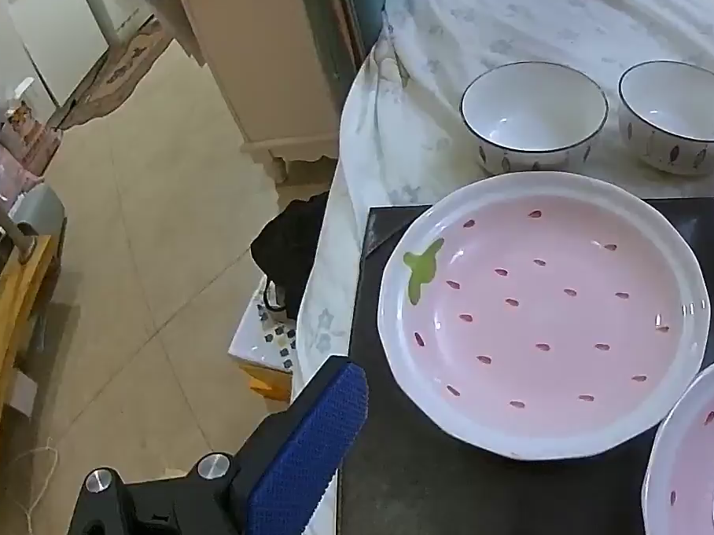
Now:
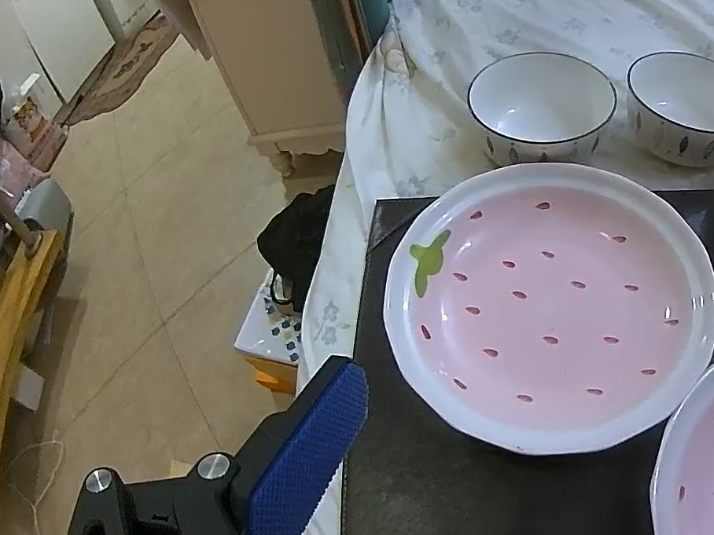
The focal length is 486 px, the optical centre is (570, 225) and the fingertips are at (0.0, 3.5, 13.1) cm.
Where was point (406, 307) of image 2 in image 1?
[400, 314]
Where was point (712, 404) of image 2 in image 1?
[703, 410]
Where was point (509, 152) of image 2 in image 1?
[501, 161]
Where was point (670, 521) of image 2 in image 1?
[662, 525]
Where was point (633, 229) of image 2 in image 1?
[624, 238]
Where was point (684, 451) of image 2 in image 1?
[675, 456]
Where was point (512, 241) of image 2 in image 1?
[505, 249]
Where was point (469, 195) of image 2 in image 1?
[462, 204]
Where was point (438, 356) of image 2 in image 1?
[432, 363]
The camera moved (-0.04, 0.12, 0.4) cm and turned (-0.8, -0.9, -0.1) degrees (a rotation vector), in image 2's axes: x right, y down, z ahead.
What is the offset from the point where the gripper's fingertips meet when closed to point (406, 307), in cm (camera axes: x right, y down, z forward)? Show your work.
In image 1: (400, 314)
Lens distortion: small
Corrected for the turn = (400, 314) rotated by (0.8, 0.9, 0.1) degrees = (409, 306)
Disparity in x = 409 - 406 = 3 px, too small to triangulate
Estimated depth ≈ 26.4 cm
Right of the camera ≈ -9.4 cm
Down from the camera ≈ 4.7 cm
From the fingertips = (right, down, depth) - fingertips = (-9.4, 4.7, 26.4) - (0.0, 3.5, 13.1) = (-9.4, 1.2, 13.3) cm
Would closing now pinch that exact spot? no
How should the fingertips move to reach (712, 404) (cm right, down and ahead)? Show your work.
In image 1: (703, 410)
Lens distortion: too large to triangulate
Estimated depth ≈ 24.3 cm
Right of the camera ≈ 7.7 cm
Down from the camera ≈ 9.7 cm
From the fingertips = (right, down, depth) - fingertips = (7.7, 9.7, 24.3) - (0.0, 3.5, 13.1) = (7.7, 6.2, 11.2) cm
Would closing now pinch that exact spot? no
